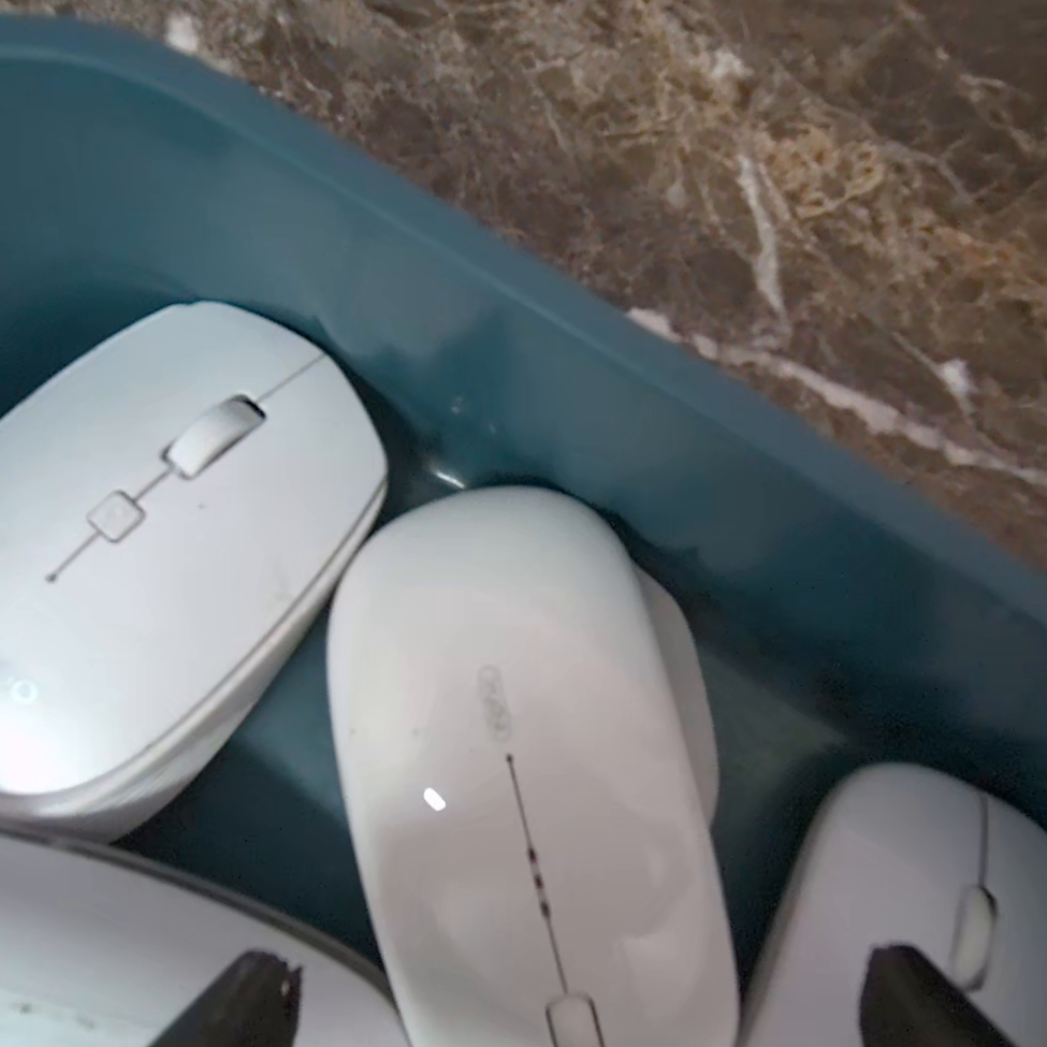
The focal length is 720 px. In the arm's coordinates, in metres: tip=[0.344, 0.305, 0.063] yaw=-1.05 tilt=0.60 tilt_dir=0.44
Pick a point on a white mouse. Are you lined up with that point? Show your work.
White mouse: pixel (506, 712)
Going straight down, the gripper lands at: (565, 947)
Offset right in the picture: about -0.010 m
Offset up in the picture: about 0.033 m
Picture right, in the arm's axes = (cos(yaw), sin(yaw)) = (cos(-1.05), sin(-1.05)) = (0.498, -0.867)
Picture up, in the arm's axes = (-sin(yaw), cos(yaw)) = (0.867, 0.498)
Move = offset right * picture right + offset up * picture up = -0.010 * (0.498, -0.867) + 0.033 * (0.867, 0.498) = (0.024, 0.025) m
New position = tip + move = (0.344, 0.305) + (0.024, 0.025) = (0.368, 0.330) m
Length of the move = sqrt(0.024^2 + 0.025^2) = 0.035 m
Lined up (within 0.02 m)? 0.035 >= 0.02, so no
